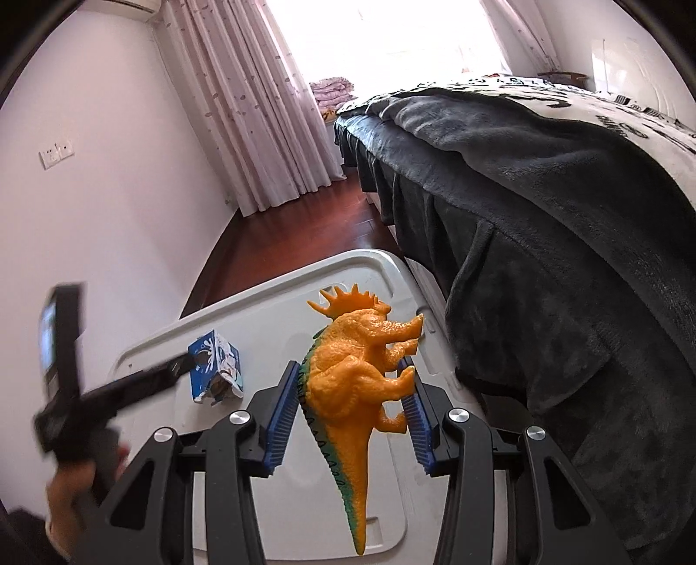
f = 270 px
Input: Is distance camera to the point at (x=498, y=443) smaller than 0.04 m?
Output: No.
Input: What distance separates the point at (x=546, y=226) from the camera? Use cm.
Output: Estimated at 13.2 cm.
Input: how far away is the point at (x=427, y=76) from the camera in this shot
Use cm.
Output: It's about 172.4 cm away.
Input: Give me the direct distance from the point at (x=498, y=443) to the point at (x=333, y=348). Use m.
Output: Close to 0.070 m.
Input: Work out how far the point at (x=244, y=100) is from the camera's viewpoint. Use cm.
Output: Maybe 137.1 cm.
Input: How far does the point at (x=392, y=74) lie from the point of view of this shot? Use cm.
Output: Around 166.3 cm.
